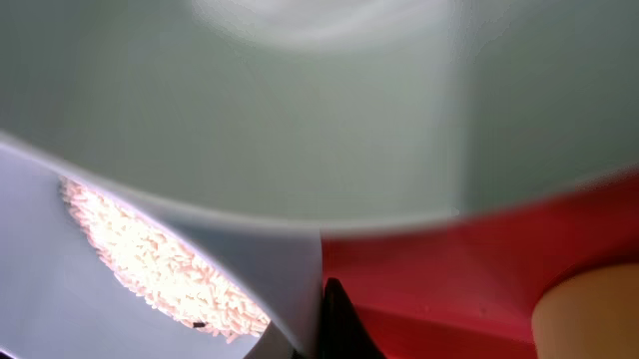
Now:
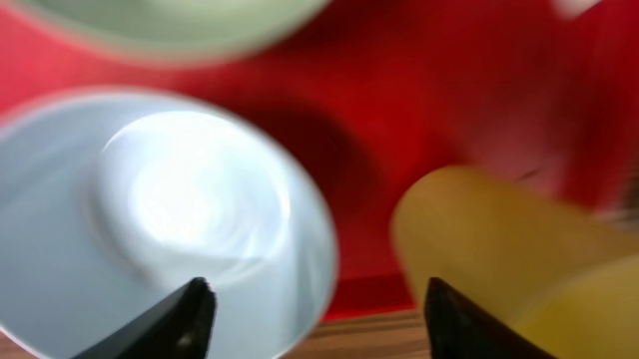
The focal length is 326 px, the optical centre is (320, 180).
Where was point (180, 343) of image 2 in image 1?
on the gripper
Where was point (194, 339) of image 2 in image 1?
on the gripper
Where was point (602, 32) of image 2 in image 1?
out of view
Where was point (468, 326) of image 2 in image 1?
on the gripper
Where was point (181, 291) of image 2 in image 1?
on the gripper
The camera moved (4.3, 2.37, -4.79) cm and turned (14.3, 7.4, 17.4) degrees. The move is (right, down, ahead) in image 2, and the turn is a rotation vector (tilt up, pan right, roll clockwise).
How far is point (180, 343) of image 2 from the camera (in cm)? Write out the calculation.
In image 1: it moves with the camera, so can't triangulate
Estimated depth ≈ 7.6 cm
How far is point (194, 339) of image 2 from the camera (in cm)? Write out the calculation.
In image 1: it moves with the camera, so can't triangulate
Estimated depth ≈ 8.3 cm
